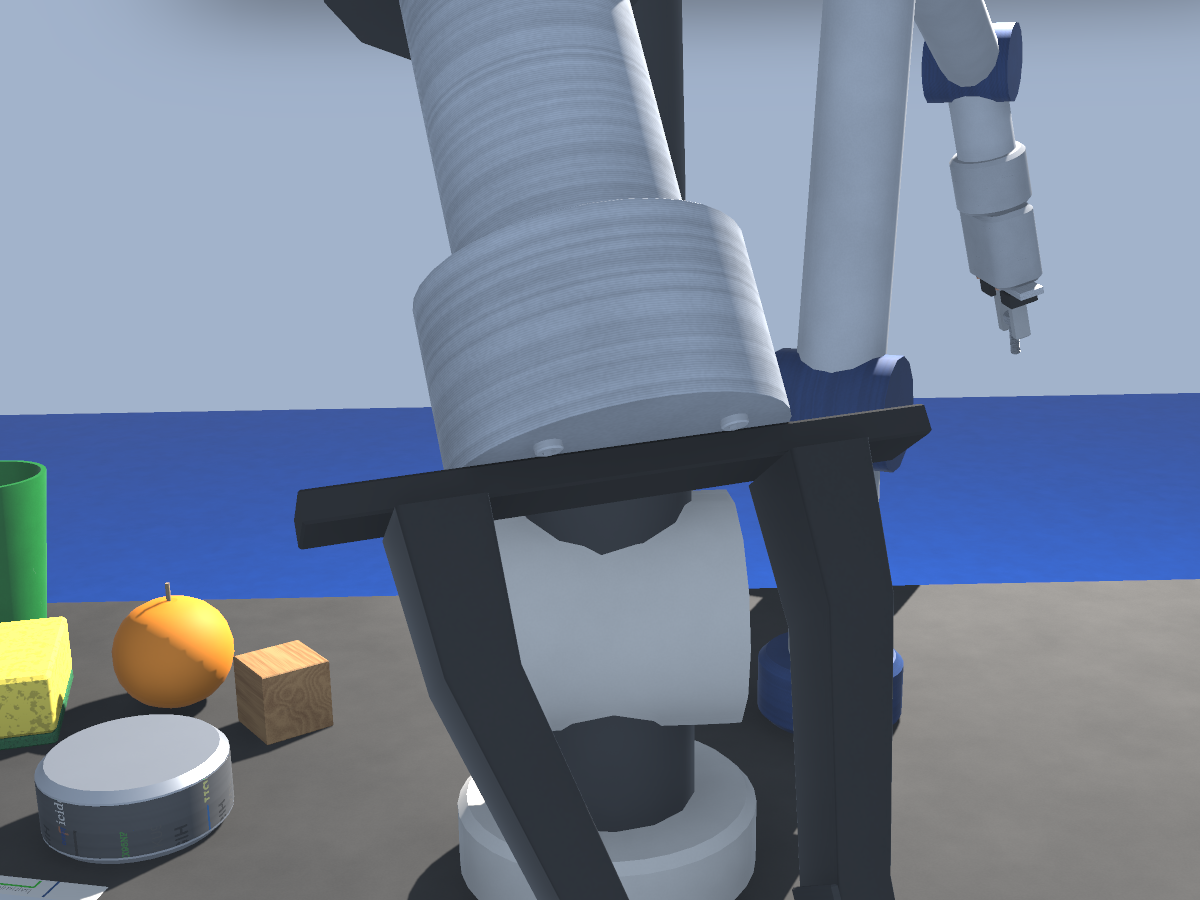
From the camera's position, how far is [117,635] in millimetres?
734

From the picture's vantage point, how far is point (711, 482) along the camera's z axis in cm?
25.3

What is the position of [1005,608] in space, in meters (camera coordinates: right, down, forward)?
(0.263, 0.103, 0.878)

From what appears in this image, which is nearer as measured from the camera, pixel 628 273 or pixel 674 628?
pixel 628 273

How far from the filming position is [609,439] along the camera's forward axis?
233mm

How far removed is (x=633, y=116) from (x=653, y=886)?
36.0cm

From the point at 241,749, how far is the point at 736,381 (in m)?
0.544

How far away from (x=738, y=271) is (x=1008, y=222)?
2.874 feet

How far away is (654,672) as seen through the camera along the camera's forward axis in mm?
519

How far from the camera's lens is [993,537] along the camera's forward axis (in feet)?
11.541

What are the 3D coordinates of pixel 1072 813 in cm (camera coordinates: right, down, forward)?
(21.7, 16.7, 62.3)

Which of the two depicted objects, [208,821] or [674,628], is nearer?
[674,628]

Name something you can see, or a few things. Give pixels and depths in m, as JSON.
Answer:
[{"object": "block", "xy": [283, 691], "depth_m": 0.701}]

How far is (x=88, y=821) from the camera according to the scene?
584 mm

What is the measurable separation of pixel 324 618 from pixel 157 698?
16.4 cm

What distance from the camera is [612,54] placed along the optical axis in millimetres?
249

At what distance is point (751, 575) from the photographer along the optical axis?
3.259 m

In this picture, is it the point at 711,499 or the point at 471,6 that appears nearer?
the point at 471,6
